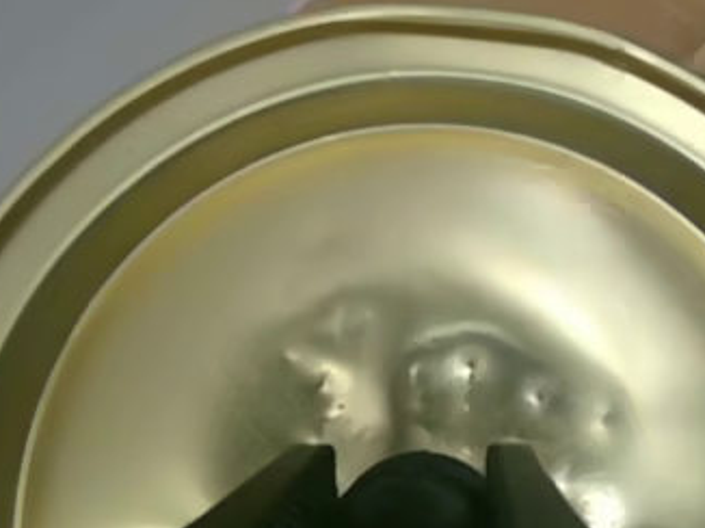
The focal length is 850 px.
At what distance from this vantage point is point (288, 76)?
0.473 ft

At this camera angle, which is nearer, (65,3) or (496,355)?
(496,355)

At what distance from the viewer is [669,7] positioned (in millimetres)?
323

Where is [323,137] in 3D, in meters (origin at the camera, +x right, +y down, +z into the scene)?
(-0.005, -0.022, 0.150)

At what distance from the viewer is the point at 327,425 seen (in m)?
0.149

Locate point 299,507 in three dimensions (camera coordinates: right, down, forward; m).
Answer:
(-0.007, 0.031, 0.111)

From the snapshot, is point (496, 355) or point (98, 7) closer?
point (496, 355)

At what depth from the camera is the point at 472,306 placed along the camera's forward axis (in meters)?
0.145

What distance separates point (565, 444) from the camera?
0.461 ft

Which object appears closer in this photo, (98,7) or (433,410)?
(433,410)

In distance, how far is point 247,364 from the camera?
0.152 m

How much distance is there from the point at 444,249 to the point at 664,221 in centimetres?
3.8

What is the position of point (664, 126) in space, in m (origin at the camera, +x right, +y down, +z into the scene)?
(0.051, -0.022, 0.131)

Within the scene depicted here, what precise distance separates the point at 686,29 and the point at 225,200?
0.241 meters

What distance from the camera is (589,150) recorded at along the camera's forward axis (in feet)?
0.458

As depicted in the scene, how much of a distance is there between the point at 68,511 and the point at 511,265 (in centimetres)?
8.7

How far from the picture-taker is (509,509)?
9.9 centimetres

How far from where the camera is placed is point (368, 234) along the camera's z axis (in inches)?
5.84

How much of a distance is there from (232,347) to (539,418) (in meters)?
0.055

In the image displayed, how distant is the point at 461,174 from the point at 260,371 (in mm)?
49

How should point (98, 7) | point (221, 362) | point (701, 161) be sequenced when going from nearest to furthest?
point (701, 161) → point (221, 362) → point (98, 7)

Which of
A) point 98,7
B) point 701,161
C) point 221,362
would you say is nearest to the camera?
point 701,161

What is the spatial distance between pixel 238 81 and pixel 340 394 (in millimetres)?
56
